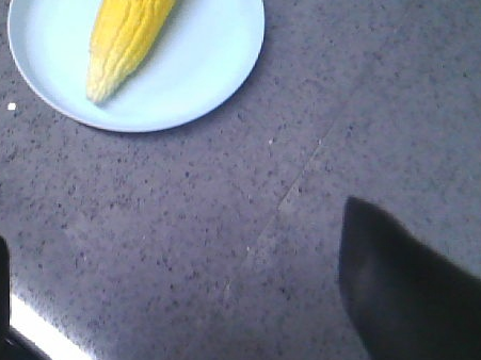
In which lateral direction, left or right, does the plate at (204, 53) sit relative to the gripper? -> right
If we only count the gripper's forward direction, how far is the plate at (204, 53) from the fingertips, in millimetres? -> 280
